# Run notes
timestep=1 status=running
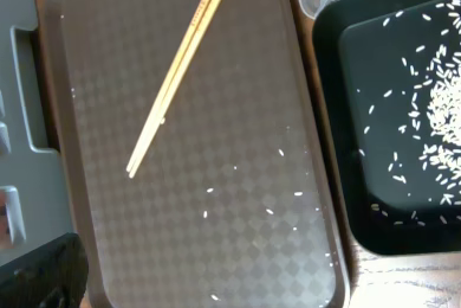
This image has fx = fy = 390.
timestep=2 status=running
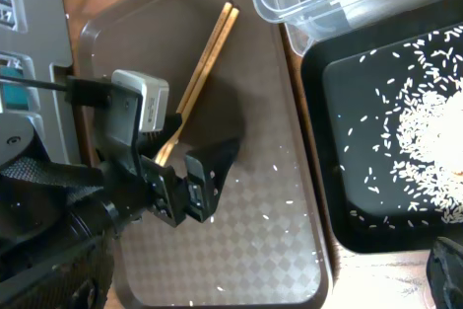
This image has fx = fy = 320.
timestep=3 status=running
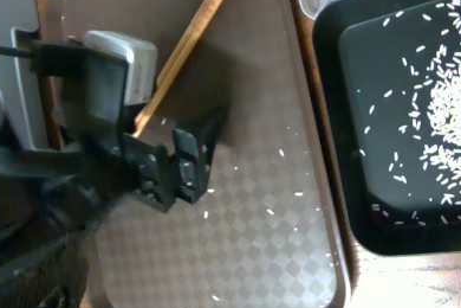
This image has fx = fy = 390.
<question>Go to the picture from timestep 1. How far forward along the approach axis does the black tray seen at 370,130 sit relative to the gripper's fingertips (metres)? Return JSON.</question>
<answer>{"value_m": 0.211}</answer>
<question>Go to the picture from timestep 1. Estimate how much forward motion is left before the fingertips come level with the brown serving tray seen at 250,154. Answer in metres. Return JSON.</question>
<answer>{"value_m": 0.240}</answer>
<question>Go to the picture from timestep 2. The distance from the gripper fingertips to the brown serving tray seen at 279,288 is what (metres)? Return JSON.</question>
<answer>{"value_m": 0.271}</answer>
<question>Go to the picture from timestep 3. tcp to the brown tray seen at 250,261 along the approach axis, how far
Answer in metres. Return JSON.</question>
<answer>{"value_m": 0.200}</answer>
